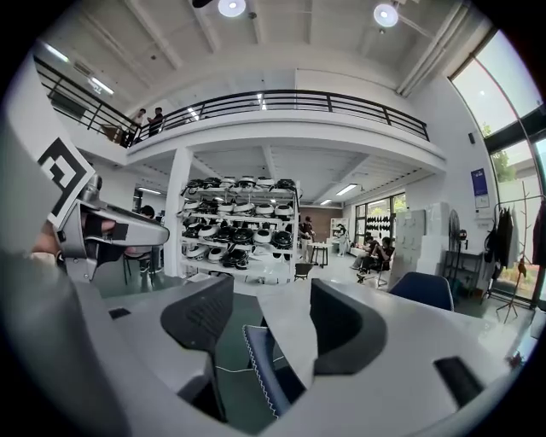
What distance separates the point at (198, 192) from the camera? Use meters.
2.17 m.
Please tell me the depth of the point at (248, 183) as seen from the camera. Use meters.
2.03 m.
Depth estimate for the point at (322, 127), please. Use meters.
1.82 m.
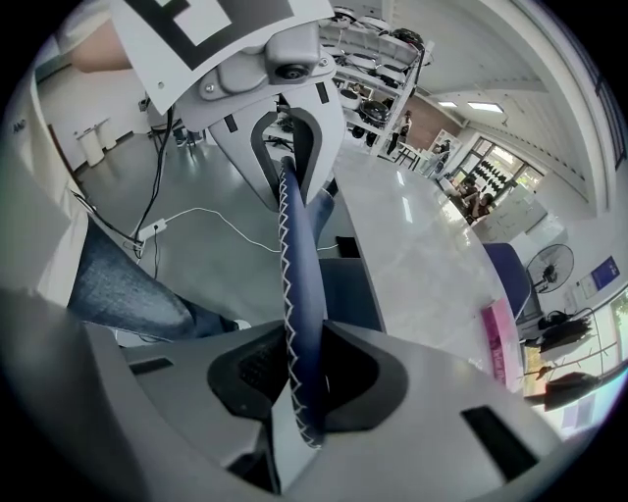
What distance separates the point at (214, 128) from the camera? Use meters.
0.08 m.
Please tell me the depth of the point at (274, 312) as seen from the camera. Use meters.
0.90 m.
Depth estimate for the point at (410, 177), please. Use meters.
0.55 m.
